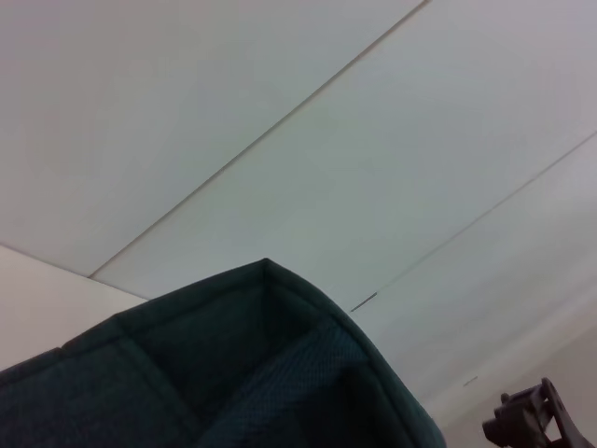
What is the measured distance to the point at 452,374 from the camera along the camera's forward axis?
1.23 m

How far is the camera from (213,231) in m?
0.50

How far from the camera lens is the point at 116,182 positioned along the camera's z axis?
412mm

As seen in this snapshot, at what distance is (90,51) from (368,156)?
0.877 ft

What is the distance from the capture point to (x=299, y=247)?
23.00 inches

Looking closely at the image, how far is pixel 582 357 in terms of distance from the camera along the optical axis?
5.165 ft

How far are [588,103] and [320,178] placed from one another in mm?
329

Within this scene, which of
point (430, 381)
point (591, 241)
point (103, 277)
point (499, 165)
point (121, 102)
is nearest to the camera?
point (121, 102)

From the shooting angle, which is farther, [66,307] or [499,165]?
[499,165]

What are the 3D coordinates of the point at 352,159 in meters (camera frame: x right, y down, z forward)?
(0.054, -0.061, 0.512)

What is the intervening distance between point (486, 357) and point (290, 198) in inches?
35.67

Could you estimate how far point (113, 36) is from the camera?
331 millimetres

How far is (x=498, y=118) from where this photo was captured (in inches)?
22.37

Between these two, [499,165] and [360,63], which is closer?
[360,63]

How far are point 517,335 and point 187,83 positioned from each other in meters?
1.07

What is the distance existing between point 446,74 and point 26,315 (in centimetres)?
37.5

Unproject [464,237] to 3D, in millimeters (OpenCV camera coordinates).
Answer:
(222, 14, 740)

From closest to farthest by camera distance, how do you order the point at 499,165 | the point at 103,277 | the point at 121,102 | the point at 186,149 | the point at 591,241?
the point at 121,102 → the point at 186,149 → the point at 103,277 → the point at 499,165 → the point at 591,241

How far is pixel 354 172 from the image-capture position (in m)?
0.53

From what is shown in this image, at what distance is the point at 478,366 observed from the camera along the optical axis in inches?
50.20

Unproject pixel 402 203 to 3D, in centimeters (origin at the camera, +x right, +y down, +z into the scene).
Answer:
(11.7, -2.5, 60.8)

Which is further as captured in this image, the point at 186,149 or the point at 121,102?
the point at 186,149

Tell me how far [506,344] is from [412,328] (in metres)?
0.44
